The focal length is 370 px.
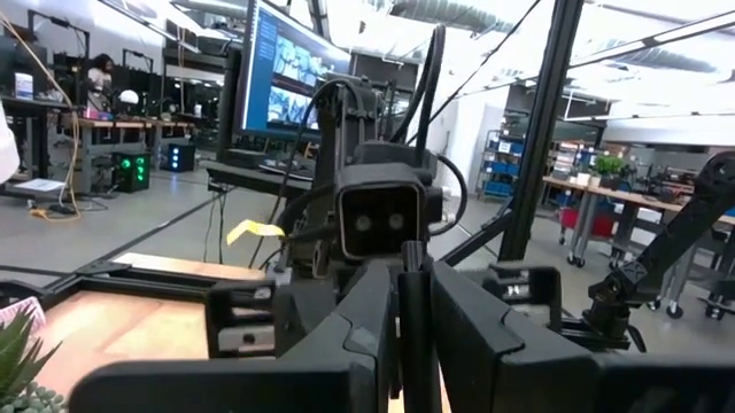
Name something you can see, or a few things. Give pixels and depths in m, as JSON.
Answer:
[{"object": "shaft", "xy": [410, 291], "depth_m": 0.097}]

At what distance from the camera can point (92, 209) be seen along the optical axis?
370.1 centimetres

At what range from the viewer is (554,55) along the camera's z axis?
60.6cm

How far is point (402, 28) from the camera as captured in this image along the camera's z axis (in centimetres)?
509.8

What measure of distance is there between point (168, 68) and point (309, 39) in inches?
193.65

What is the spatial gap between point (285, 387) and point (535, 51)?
5.78 meters

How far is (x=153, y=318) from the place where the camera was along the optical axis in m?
0.57

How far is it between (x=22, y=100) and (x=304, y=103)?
142.03 inches

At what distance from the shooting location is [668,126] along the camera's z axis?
4.77 metres

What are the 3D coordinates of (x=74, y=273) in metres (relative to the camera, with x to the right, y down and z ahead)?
(-0.501, 0.107, 0.621)

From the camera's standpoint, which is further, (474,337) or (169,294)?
(169,294)

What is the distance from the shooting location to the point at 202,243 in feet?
10.48

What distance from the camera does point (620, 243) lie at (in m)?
4.25

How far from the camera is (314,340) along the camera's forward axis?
6.4 cm

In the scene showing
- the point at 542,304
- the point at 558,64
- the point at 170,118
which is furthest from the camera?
the point at 170,118

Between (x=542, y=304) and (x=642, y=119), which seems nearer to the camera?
(x=542, y=304)

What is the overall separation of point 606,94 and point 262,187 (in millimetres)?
5517

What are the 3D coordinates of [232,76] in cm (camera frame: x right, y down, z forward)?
(-45.6, -44.4, 122.4)
